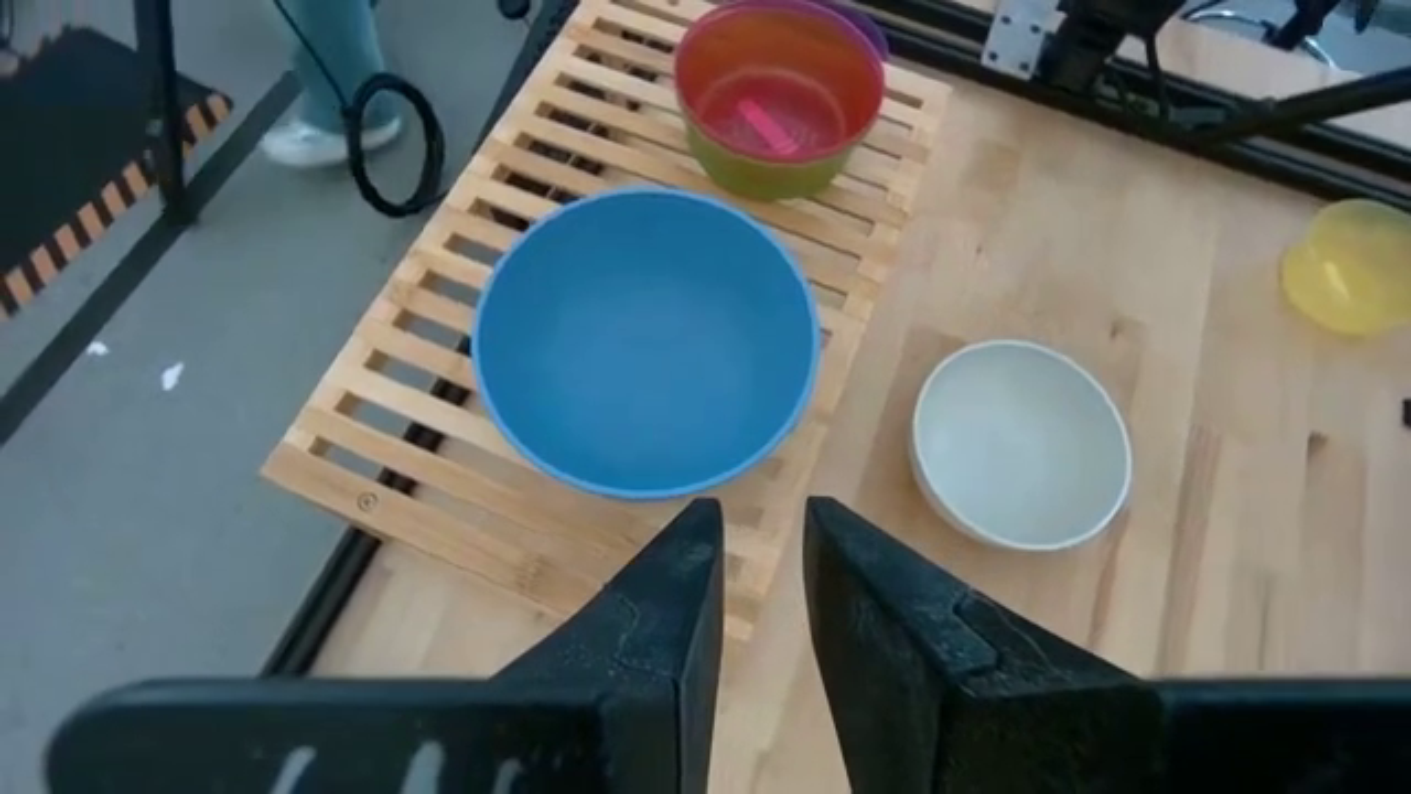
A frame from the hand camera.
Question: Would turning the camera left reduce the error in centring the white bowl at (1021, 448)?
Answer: no

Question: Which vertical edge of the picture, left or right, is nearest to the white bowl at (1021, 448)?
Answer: right

